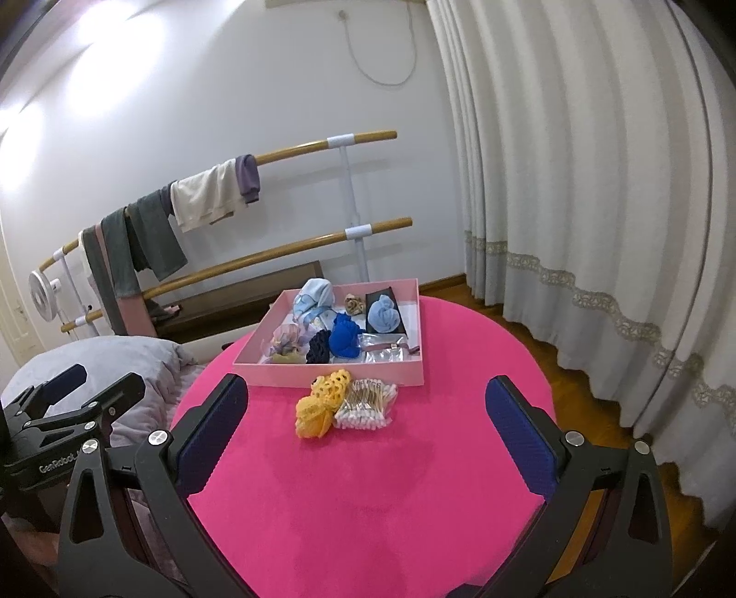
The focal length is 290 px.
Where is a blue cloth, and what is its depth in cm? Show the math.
Position in the image: (384, 318)
Endpoints: (373, 303), (395, 328)
Span in pixels = √((395 - 373)² + (328 - 303)²) = 33 px
Real span ≈ 5.3 cm
Distance from the camera = focal length × real span / span in pixels = 290 × 5.3 / 33 = 46.6 cm
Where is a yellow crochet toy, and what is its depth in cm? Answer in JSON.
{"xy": [315, 410], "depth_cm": 32.1}
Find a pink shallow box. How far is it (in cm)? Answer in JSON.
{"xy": [405, 372], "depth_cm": 36.5}
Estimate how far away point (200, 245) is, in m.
1.531
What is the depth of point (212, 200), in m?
1.167
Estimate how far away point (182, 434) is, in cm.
6.5
